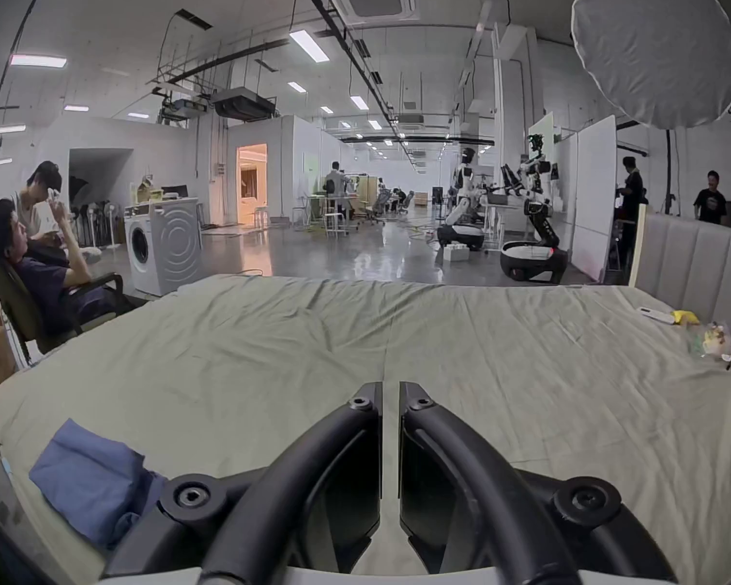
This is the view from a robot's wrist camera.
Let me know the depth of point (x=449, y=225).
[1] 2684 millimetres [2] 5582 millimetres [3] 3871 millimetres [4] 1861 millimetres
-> 3
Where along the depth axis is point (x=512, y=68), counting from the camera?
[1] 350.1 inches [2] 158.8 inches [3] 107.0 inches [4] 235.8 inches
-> 2
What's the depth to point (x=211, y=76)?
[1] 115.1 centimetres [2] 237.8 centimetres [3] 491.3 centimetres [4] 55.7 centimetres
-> 3
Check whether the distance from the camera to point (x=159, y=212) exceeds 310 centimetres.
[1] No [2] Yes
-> 1
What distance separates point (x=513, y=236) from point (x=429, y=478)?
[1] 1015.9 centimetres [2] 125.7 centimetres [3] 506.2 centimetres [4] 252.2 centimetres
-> 3
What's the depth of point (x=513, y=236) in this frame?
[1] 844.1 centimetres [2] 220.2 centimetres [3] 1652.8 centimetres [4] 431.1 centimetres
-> 4
